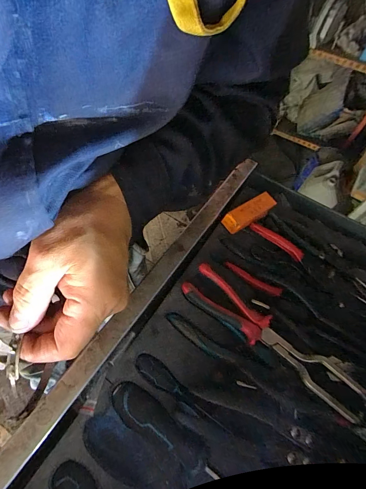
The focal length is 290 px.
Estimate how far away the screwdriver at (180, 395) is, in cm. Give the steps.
Edges: (139, 354), (226, 432)
Real span across the line of sight: about 12.4 cm
Span in pixels = sqrt((226 - 139)^2 + (432 - 354)^2) = 117 px
Distance = focal length * real span / span in pixels = 290 * 12.4 / 117 = 30.7 cm
